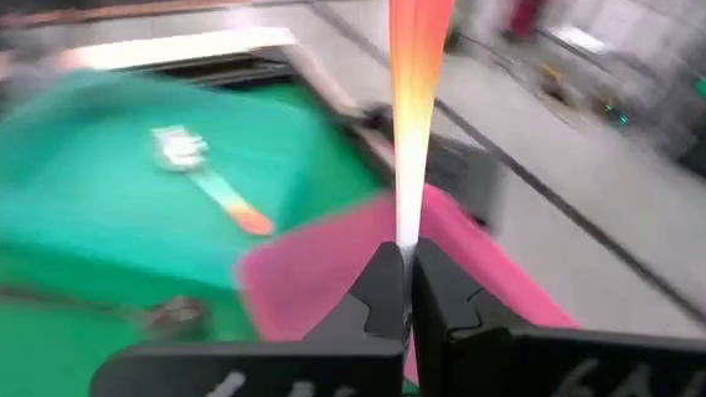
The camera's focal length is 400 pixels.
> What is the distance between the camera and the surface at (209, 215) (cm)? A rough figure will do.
I'd estimate 38 cm.
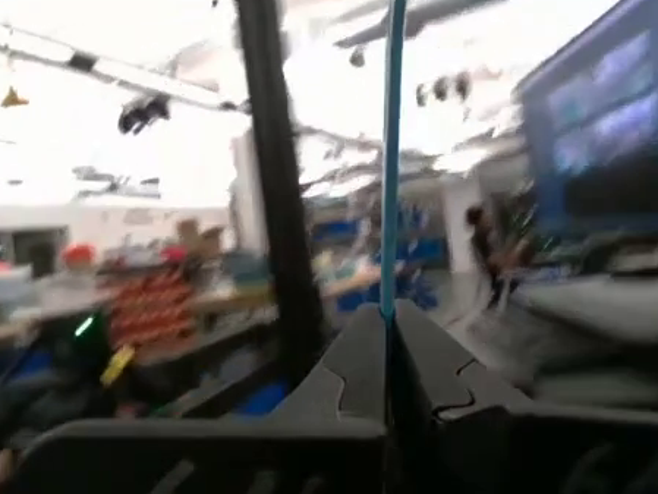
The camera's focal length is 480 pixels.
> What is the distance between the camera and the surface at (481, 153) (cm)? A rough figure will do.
I'd estimate 442 cm.
